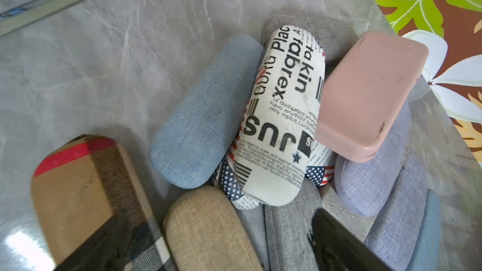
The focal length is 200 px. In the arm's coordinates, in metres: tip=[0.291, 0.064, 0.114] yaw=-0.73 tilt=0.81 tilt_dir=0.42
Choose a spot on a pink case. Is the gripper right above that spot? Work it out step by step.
Pink case: at (369, 85)
Where the gripper would land: (183, 197)
Offset right in the picture ≈ 0.175 m
Offset up in the picture ≈ 0.097 m
Picture right, in the arm's axes = (cos(yaw), sin(yaw)) = (cos(-0.73), sin(-0.73)) = (0.745, -0.667)
Picture up, in the arm's axes = (-sin(yaw), cos(yaw)) = (0.667, 0.745)
Move = offset right · picture right + offset up · picture up = 0.175 · (0.745, -0.667) + 0.097 · (0.667, 0.745) = (0.195, -0.044) m
New position = tip + move = (0.291, 0.064) + (0.195, -0.044) = (0.486, 0.020) m
Distance to move = √(0.195² + (-0.044)²) = 0.200 m
Lined up (within 0.02 m)? 0.200 ≥ 0.02, so no
